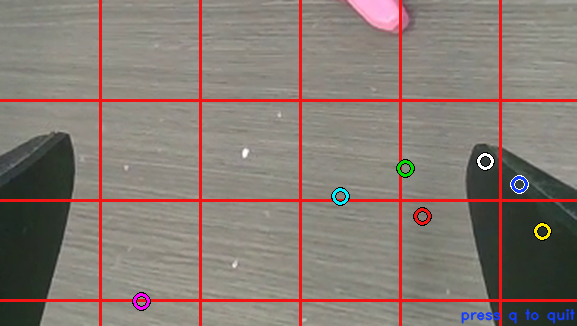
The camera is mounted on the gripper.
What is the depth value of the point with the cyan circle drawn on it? 39 centimeters, roughly.
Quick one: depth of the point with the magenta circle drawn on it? It's about 42 centimeters away.
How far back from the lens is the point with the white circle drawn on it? It's roughly 14 centimeters from the lens.
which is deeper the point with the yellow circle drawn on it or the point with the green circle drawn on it Probably the point with the green circle drawn on it.
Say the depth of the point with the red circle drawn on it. I'd estimate 37 centimeters.
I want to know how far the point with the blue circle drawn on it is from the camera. The depth is 12 centimeters.
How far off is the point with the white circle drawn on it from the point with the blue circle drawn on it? Around 2 centimeters.
